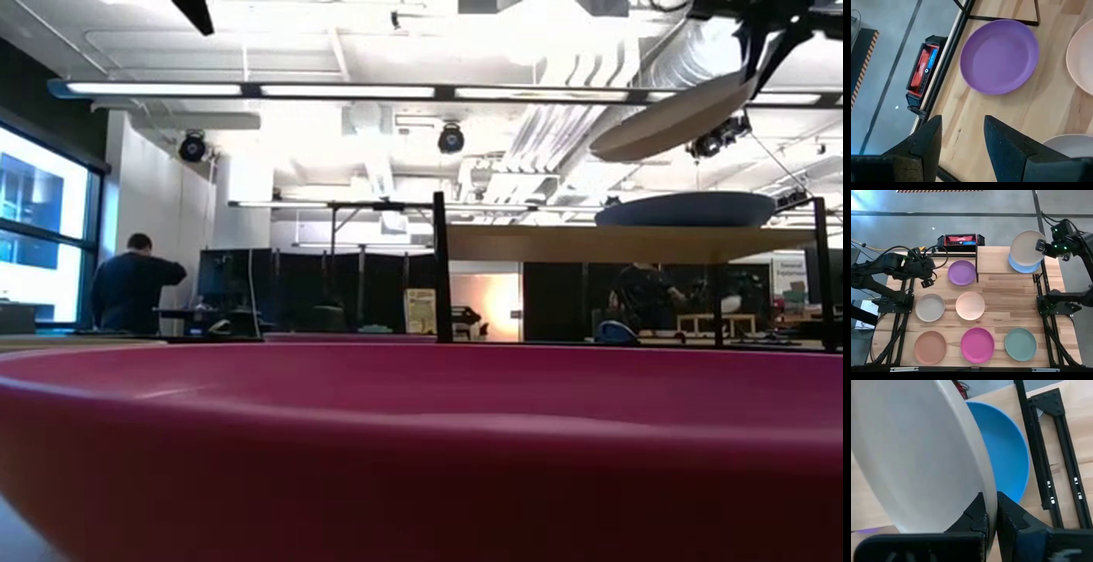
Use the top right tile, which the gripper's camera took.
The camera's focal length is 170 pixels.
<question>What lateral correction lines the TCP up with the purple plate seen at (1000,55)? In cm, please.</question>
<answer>12.0 cm right</answer>
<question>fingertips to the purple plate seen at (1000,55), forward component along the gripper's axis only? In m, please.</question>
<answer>~0.346 m</answer>
